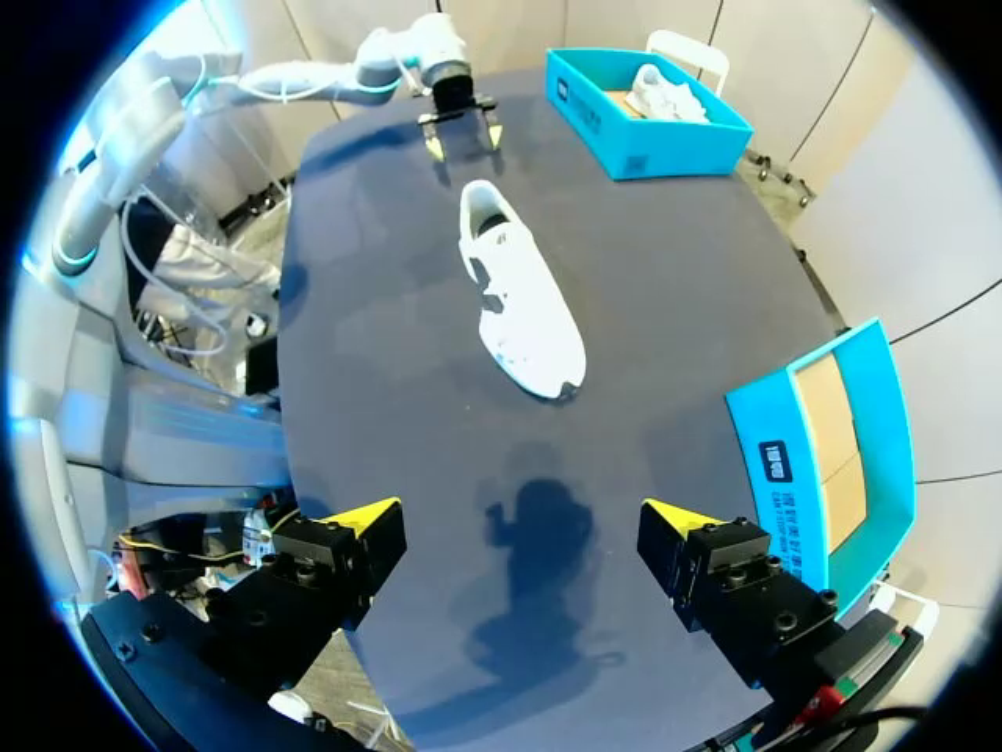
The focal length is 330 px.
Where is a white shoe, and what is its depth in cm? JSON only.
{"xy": [529, 336], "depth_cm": 36.1}
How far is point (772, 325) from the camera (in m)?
0.425
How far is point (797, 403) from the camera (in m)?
0.260
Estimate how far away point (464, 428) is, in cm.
40.9
